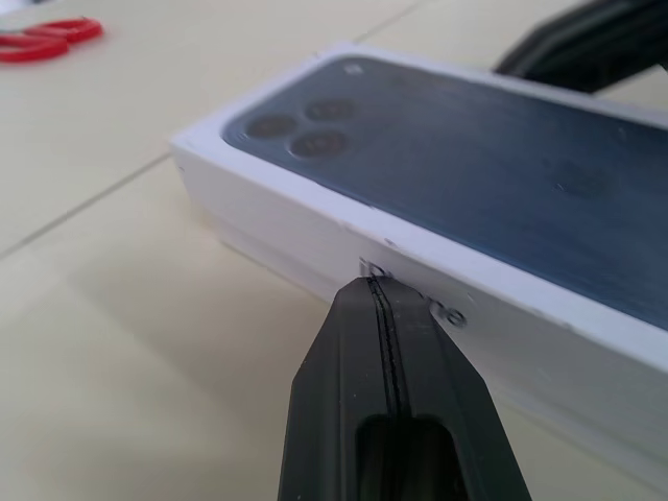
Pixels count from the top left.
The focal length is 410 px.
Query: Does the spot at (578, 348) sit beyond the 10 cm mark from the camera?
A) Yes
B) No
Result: B)
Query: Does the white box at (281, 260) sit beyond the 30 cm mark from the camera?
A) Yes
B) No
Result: B)
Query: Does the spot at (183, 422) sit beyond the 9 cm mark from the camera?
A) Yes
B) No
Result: A)
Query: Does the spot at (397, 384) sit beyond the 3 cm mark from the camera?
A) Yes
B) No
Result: A)
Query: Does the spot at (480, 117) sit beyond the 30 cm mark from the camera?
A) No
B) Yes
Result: A)
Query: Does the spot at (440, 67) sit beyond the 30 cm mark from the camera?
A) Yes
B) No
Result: B)
